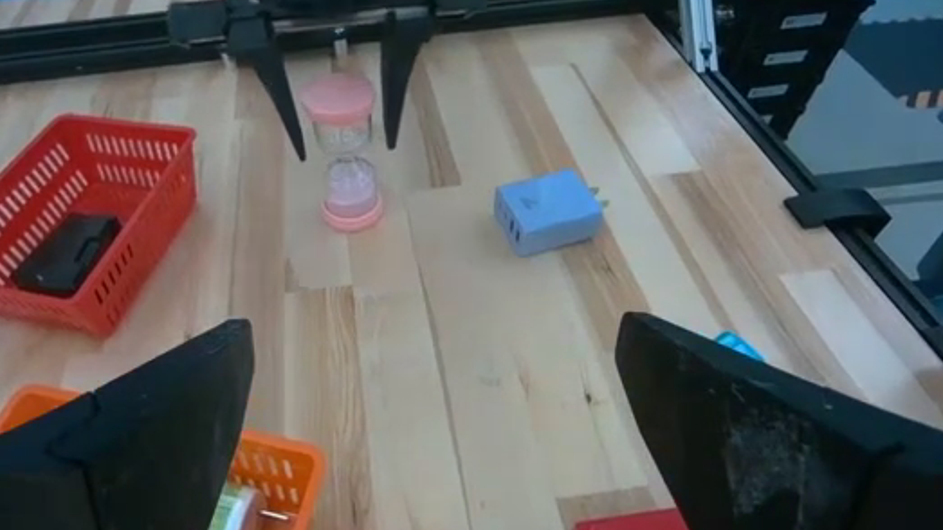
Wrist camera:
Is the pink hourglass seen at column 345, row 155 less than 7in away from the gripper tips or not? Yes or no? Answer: no
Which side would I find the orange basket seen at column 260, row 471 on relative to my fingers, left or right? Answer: left
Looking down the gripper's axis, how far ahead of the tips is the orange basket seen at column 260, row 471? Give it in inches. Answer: 5
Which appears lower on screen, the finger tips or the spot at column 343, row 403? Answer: the spot at column 343, row 403
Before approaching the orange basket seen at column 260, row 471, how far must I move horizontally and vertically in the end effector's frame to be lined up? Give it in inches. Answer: 3 to the left, then 5 down
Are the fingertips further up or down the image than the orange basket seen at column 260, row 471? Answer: up
